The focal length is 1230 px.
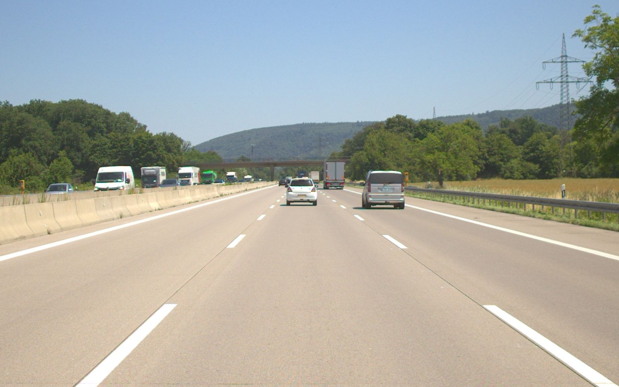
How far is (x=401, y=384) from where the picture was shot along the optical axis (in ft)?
29.5

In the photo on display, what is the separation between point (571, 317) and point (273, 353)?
14.0 feet

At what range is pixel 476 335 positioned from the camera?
469 inches

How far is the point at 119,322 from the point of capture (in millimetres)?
12948

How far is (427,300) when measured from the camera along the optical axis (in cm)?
1526

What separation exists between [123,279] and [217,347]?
7555 mm

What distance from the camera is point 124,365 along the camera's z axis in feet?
32.6

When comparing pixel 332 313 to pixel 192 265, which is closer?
pixel 332 313

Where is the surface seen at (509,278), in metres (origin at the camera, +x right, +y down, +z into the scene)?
(3.03, 1.28, 18.70)

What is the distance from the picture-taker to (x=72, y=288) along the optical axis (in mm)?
16717

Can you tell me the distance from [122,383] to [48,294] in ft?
22.7

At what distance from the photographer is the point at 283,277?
60.6 ft

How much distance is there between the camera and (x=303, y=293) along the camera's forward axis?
16.0 metres

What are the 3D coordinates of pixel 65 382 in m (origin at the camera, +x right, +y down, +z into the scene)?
(-1.82, 1.40, 9.18)

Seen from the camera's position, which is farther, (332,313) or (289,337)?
(332,313)

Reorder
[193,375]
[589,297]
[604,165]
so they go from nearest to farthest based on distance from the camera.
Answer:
[193,375]
[589,297]
[604,165]

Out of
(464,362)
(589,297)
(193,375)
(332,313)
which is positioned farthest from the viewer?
(589,297)

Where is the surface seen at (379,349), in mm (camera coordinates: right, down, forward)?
(613, 1364, 10864)

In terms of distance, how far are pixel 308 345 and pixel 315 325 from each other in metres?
1.61

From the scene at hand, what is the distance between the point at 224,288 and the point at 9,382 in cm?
779

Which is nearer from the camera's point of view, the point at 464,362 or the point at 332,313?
the point at 464,362

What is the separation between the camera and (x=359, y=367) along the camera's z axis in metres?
9.91

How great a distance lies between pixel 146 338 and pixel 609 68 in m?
67.2
